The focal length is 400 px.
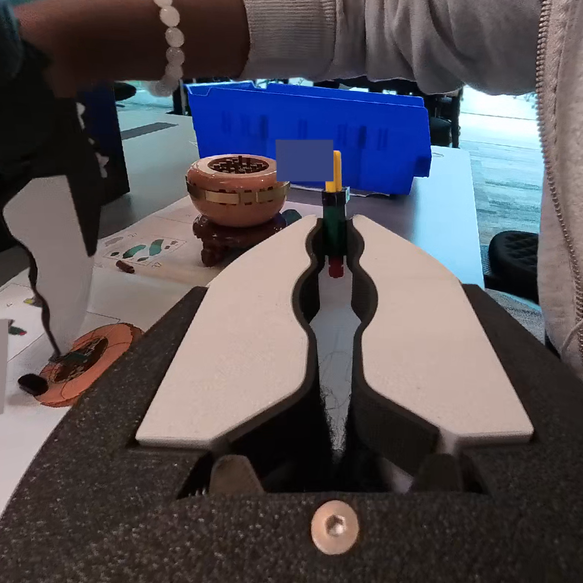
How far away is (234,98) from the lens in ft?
1.47

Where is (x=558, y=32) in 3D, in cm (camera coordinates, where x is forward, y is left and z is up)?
(17.5, -13.3, 12.9)

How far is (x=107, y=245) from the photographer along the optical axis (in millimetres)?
356

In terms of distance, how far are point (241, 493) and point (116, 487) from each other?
18mm

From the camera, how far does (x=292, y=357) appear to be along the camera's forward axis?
0.08 m

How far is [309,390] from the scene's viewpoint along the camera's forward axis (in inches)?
2.90

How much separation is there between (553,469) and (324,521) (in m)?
0.03

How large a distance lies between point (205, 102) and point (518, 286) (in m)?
0.41

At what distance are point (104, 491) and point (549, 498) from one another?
0.204 ft

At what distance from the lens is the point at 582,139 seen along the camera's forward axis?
0.18 meters

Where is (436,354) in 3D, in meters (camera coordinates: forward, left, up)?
(0.076, -0.028, -0.011)

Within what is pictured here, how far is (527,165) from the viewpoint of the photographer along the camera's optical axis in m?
3.18

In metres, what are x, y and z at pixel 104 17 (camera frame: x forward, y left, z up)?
(0.222, 0.103, 0.154)

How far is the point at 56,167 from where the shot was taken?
18.7 cm

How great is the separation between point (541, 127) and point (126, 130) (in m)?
0.72

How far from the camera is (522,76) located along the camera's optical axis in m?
0.27

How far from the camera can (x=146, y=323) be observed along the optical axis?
26.7cm
